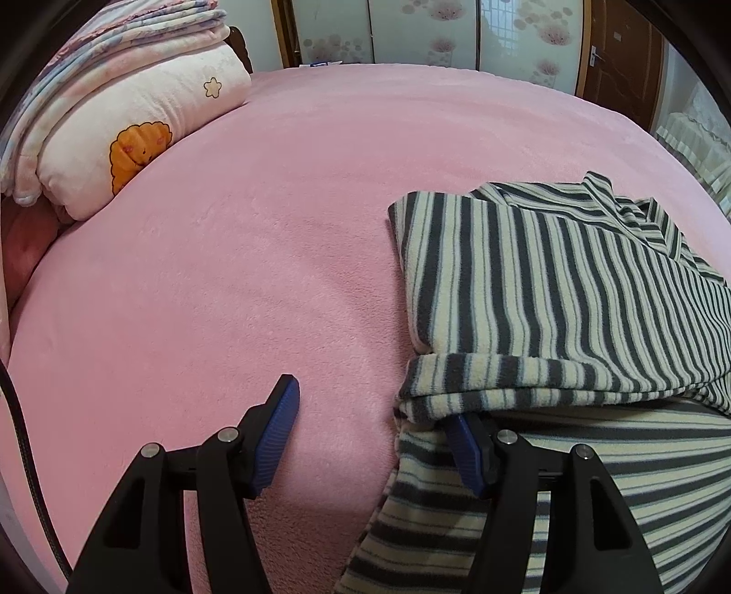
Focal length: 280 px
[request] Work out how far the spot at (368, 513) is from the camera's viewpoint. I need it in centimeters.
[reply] Roughly 8.8 centimeters
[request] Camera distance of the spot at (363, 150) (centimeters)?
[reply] Roughly 26.0 centimeters
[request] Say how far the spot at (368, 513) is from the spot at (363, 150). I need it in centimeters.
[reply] Roughly 29.9 centimeters
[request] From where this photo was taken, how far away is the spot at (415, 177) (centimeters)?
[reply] Roughly 21.8 centimeters
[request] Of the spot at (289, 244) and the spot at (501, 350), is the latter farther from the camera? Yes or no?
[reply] No
